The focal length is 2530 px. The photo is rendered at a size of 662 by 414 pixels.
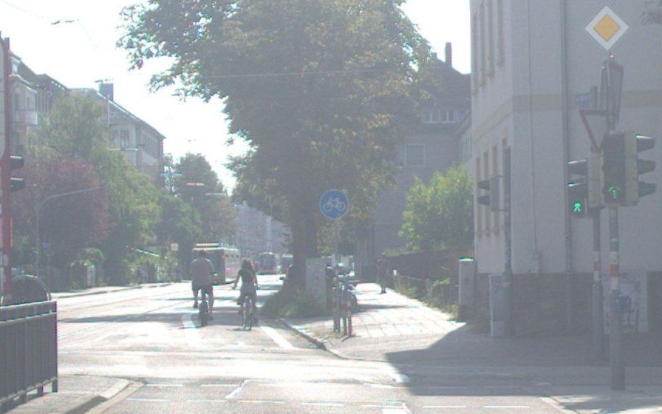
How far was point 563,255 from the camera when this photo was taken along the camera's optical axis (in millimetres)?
43308

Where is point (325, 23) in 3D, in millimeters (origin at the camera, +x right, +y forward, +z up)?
(-147, 73301, 5248)

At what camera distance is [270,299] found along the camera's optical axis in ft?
189

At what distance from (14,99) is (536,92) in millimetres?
20056

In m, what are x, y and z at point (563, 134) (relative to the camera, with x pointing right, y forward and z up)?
(3.99, 43.39, 1.23)

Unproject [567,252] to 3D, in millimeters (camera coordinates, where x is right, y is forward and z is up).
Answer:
(4062, 43367, -767)

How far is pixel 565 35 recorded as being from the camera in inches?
1708

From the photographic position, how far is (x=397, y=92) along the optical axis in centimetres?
7227

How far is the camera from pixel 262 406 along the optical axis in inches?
1073

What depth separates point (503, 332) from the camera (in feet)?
153

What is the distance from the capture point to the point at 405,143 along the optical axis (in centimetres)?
7959

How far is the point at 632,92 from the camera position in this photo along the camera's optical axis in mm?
42971

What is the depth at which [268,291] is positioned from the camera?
57.8m
